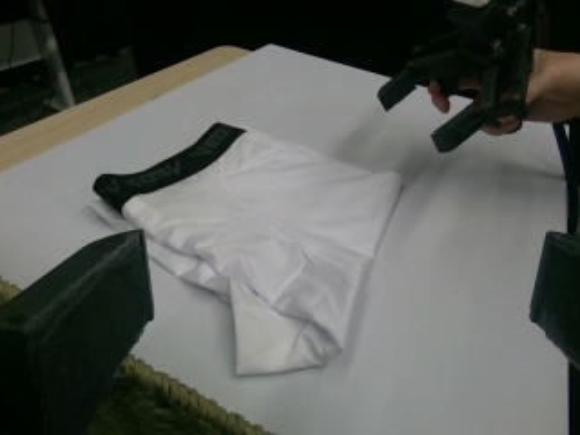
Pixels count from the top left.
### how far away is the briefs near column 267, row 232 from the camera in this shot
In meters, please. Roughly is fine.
0.33

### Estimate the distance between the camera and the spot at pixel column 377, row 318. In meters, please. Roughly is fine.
0.29

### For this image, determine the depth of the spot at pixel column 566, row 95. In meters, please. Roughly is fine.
0.36

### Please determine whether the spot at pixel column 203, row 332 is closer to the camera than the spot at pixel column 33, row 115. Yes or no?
yes

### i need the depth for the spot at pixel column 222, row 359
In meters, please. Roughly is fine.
0.26

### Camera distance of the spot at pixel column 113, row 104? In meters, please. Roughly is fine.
0.54

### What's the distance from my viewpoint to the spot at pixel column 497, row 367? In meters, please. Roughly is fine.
0.26

